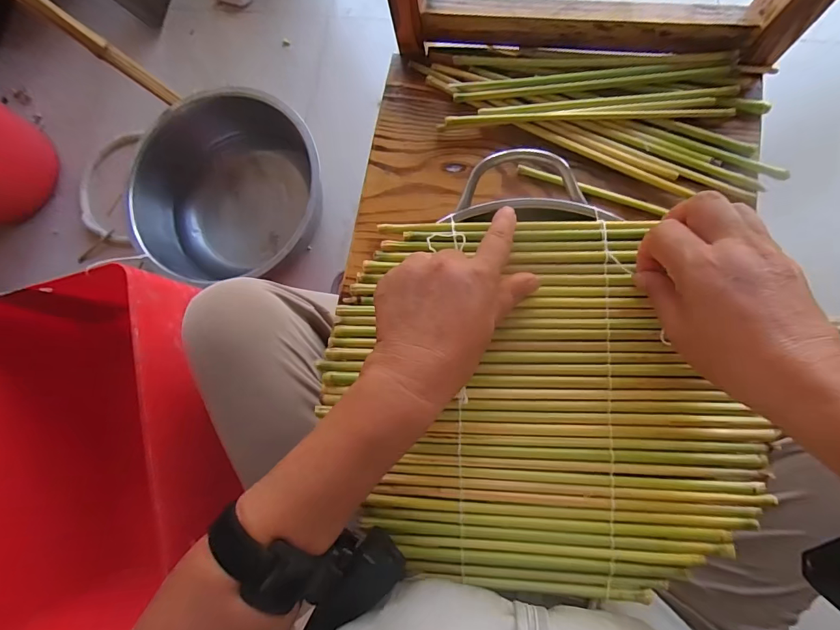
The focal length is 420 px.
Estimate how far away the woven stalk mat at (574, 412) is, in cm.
29.6
